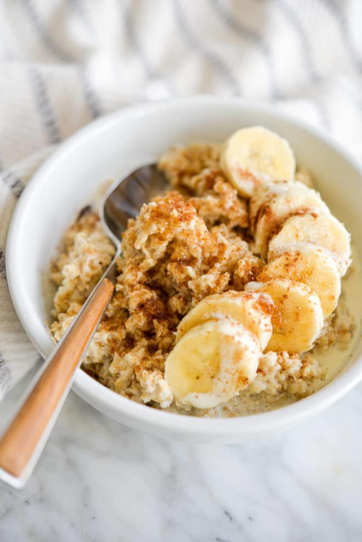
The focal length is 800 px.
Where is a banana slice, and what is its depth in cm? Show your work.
Location: (235, 310)
Edges: (188, 313), (270, 313)
Size in pixels = 270 - 188 = 82 px
Actual size: about 2.9 cm
Depth = focal length * actual size / size in pixels = 800 * 2.9 / 82 = 28.3 cm
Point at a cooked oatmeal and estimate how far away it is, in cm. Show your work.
Location: (173, 284)
Edges: (85, 208), (294, 399)
Size in pixels = sqrt((294 - 85)^2 + (399 - 208)^2) = 283 px
Actual size: about 10.7 cm
Depth = focal length * actual size / size in pixels = 800 * 10.7 / 283 = 30.2 cm
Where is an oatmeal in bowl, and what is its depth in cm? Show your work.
Location: (216, 284)
Edges: (85, 370), (328, 209)
Size in pixels = sqrt((328 - 85)^2 + (370 - 209)^2) = 291 px
Actual size: about 11.0 cm
Depth = focal length * actual size / size in pixels = 800 * 11.0 / 291 = 30.2 cm
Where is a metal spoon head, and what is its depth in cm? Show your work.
Location: (131, 197)
Edges: (106, 225), (157, 169)
Size in pixels = sqrt((157 - 106)^2 + (225 - 169)^2) = 76 px
Actual size: about 3.4 cm
Depth = focal length * actual size / size in pixels = 800 * 3.4 / 76 = 35.8 cm
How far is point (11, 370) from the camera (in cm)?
29.8
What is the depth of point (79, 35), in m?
0.43
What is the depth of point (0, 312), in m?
0.30
